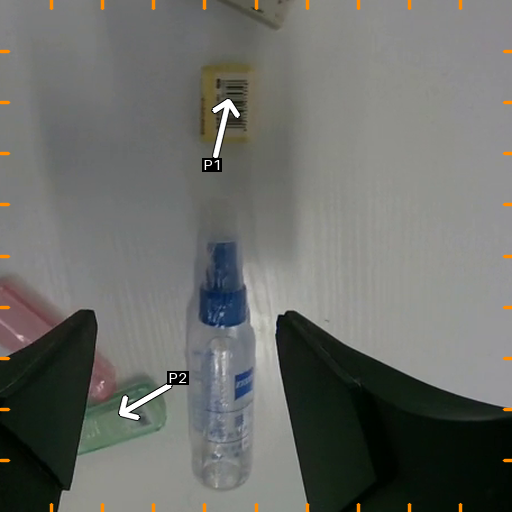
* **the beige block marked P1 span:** 33 mm
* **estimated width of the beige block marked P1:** 20 mm
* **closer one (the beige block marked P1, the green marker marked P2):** the beige block
